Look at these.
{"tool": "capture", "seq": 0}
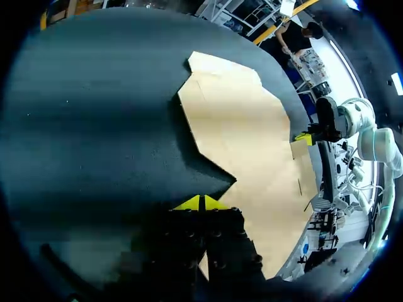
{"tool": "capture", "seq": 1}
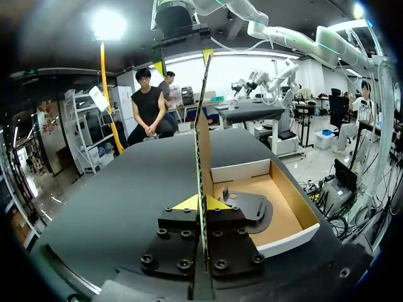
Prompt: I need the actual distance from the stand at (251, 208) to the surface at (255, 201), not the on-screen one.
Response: 0.014 meters

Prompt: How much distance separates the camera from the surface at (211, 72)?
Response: 4.142 meters

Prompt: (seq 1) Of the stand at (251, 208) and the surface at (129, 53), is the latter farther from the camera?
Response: Yes

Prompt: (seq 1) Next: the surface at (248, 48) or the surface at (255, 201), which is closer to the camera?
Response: The surface at (255, 201)

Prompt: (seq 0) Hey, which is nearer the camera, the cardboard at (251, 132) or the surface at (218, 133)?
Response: The surface at (218, 133)

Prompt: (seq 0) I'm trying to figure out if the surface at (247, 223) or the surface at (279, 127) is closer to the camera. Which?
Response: The surface at (247, 223)

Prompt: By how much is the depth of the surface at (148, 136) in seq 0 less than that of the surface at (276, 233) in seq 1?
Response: 0.036 meters

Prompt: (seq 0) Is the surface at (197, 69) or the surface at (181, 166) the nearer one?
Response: The surface at (181, 166)

